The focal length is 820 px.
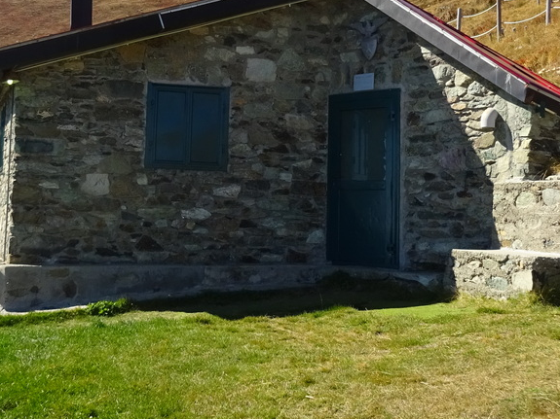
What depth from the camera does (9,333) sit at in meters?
8.98

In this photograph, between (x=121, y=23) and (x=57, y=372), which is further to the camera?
(x=121, y=23)

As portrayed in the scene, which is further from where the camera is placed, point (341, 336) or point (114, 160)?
point (114, 160)

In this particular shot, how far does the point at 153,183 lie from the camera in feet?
36.6

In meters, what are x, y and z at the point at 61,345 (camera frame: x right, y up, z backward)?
(-2.18, -1.35, -8.17)

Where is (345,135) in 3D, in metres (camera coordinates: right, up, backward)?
(0.95, 1.12, -12.29)

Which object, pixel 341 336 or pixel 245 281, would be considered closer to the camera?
pixel 341 336

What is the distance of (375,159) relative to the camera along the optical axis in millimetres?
12010

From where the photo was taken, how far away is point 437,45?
11.2 meters

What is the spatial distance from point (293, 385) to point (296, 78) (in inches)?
250

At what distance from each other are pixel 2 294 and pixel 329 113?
5349 mm

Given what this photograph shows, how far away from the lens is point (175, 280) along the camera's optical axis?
1125 centimetres

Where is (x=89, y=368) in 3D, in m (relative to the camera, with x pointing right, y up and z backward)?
(-1.68, -1.39, -7.23)

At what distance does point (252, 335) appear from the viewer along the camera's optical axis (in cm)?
856

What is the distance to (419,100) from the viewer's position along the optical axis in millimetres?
11581

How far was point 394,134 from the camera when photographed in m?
11.8

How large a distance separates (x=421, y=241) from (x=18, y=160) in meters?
5.51

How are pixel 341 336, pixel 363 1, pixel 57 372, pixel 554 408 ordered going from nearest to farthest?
1. pixel 554 408
2. pixel 57 372
3. pixel 341 336
4. pixel 363 1

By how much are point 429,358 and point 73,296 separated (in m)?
5.22

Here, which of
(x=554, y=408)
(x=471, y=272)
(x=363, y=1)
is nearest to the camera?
(x=554, y=408)

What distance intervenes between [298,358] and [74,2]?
854 centimetres

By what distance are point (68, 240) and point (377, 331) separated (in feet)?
14.5

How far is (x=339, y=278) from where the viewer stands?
11831 mm
